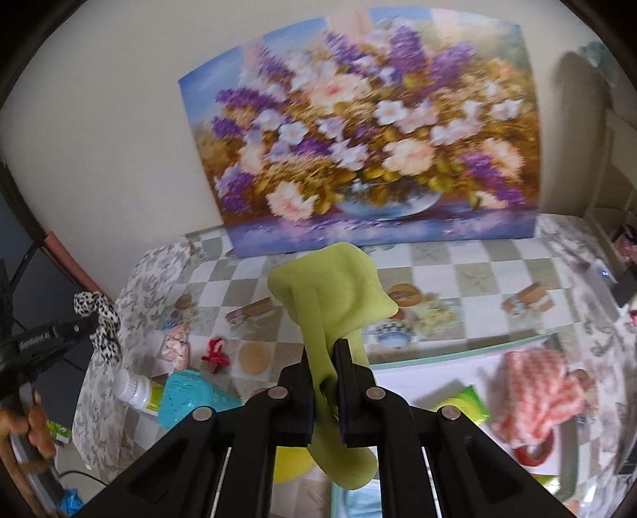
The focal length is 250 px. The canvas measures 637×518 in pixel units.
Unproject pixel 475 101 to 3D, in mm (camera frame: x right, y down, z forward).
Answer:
(218, -255, 226)

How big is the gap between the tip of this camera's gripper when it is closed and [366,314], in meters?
0.03

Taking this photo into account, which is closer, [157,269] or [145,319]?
[145,319]

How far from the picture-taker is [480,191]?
0.31 metres

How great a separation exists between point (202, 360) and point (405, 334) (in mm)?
319

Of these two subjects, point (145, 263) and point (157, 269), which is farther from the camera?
point (145, 263)

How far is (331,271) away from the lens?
146mm

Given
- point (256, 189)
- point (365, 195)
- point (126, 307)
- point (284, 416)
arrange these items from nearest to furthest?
point (284, 416) → point (365, 195) → point (256, 189) → point (126, 307)

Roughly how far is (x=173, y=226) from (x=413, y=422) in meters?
0.74

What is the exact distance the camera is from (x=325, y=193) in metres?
0.37

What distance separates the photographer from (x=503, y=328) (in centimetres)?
25.7

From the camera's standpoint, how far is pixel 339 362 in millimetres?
98

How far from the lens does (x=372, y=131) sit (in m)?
0.30

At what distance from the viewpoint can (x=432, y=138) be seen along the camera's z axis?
0.923 feet

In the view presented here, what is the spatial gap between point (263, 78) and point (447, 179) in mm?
320

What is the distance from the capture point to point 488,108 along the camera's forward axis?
22.5cm

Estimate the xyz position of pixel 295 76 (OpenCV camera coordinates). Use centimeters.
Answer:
(-3.9, -29.6, 26.2)

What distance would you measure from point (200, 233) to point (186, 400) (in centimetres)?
41.8

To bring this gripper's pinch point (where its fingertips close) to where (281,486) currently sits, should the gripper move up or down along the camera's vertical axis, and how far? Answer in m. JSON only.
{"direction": "down", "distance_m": 0.211}

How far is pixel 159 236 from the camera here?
25.08 inches

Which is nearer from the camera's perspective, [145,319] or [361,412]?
[361,412]

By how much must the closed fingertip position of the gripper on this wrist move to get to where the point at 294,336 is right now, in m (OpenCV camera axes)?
(-0.041, 0.044, 0.215)

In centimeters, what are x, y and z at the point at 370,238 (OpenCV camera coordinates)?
(7.9, -7.0, 40.1)

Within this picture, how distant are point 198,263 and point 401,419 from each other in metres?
0.57

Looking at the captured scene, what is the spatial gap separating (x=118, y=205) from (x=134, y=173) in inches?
7.36

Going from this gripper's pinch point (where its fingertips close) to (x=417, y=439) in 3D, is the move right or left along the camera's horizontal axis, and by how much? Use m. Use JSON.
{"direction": "right", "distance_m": 0.025}

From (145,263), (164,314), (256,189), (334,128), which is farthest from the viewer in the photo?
(145,263)
